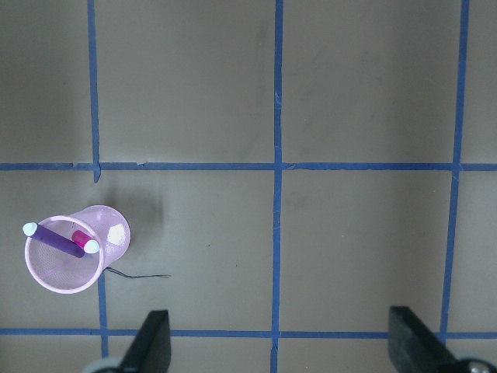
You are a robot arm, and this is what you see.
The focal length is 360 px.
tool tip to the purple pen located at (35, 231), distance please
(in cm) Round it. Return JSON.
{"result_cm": 31}
